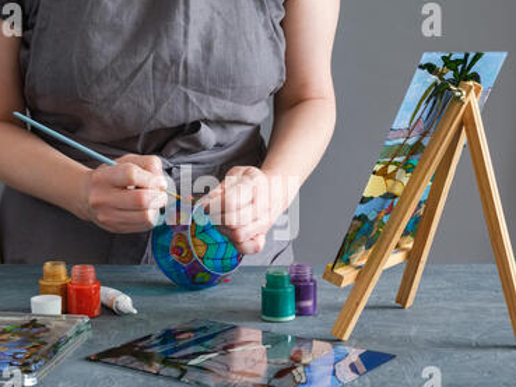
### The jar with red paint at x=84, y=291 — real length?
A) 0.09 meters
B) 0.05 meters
B

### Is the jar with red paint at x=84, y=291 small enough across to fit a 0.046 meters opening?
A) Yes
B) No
A

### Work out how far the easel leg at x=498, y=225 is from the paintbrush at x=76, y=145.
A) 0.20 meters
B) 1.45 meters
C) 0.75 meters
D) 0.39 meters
D

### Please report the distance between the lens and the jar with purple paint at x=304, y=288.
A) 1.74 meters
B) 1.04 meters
B

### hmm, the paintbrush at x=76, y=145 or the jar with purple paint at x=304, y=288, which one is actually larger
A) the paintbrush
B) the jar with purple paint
A

